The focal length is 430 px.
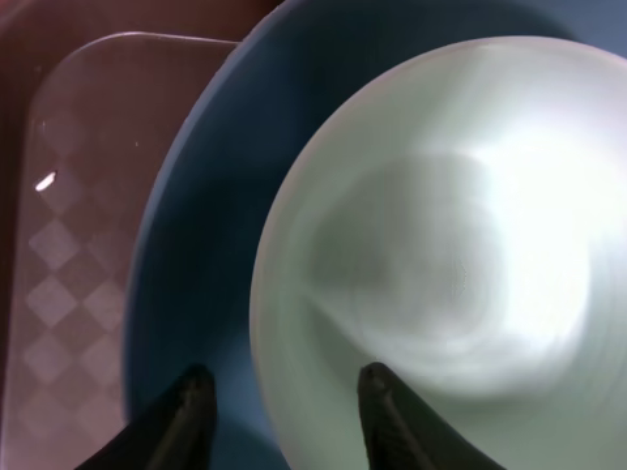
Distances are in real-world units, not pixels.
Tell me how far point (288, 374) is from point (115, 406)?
59 millimetres

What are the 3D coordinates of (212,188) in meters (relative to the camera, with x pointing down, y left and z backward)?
(-0.010, 0.023, -0.093)

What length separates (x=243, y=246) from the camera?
0.10 m

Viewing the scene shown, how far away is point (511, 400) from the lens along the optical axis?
0.455 ft

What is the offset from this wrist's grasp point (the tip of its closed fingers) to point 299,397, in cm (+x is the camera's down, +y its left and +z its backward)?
(1.1, -0.4, -2.2)

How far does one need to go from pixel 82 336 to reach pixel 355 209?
0.10m

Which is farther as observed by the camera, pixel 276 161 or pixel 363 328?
pixel 363 328

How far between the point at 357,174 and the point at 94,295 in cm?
9.0

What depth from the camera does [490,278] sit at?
0.14 meters

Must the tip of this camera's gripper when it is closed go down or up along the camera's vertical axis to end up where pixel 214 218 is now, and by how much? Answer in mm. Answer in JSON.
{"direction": "up", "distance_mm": 38}

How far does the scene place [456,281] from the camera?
139 millimetres

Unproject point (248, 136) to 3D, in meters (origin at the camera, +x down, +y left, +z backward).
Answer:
(-0.023, 0.015, -0.096)

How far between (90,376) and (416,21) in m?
0.14

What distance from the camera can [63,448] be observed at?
12.6 centimetres

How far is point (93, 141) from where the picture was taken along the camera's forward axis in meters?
0.13

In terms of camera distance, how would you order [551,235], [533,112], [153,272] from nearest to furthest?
[153,272] < [533,112] < [551,235]

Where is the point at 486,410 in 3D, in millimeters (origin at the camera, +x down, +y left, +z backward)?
(56, -55, -139)

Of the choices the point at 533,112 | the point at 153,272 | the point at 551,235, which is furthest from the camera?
the point at 551,235

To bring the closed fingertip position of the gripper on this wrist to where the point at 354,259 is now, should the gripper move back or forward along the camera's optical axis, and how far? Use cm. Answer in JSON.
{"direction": "forward", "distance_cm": 4.1}

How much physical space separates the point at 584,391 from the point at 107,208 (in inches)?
6.05

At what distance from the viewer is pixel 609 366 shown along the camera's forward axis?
0.414ft

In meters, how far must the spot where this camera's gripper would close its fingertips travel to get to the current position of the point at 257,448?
0.04

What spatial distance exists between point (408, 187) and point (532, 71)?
4.7 cm

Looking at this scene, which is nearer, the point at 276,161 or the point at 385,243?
the point at 276,161

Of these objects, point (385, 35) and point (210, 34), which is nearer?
point (385, 35)

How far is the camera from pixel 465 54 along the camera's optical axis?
94 millimetres

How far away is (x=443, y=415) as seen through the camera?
138 millimetres
